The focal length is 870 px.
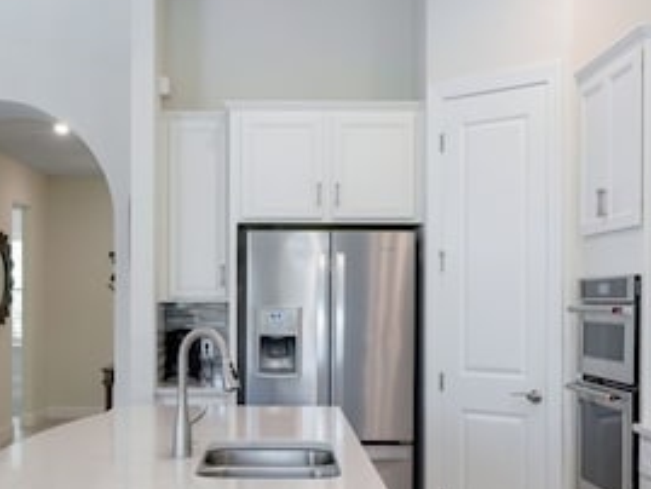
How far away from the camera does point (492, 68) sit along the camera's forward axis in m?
4.40

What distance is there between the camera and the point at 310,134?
4.66 m

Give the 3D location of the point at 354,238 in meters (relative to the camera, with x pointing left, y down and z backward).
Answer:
(-0.14, -0.02, -4.53)

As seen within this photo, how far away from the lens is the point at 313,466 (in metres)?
2.49

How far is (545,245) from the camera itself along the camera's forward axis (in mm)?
4131

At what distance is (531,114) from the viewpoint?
4.22m

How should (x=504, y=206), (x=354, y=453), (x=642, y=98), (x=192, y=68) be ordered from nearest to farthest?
(x=354, y=453)
(x=642, y=98)
(x=504, y=206)
(x=192, y=68)

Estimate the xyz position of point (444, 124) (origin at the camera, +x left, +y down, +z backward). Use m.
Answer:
(-0.58, -0.59, -4.48)

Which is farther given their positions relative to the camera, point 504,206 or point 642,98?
point 504,206

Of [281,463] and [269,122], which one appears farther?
[269,122]

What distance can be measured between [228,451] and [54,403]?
7672 millimetres

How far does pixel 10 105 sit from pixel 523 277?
314 centimetres

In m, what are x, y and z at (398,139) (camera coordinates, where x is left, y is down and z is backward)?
(-0.37, -0.55, -4.70)

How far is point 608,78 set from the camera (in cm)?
377

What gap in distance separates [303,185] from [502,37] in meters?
1.21

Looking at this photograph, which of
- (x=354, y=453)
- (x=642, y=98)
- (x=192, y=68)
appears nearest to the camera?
(x=354, y=453)

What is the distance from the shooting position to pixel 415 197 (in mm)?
4688

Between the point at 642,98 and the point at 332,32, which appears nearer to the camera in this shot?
the point at 642,98

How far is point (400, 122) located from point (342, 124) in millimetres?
306

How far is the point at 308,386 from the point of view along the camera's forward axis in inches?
175

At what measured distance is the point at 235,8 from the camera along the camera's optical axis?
516cm

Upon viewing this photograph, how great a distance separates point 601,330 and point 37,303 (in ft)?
23.4

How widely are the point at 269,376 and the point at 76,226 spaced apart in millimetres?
6075
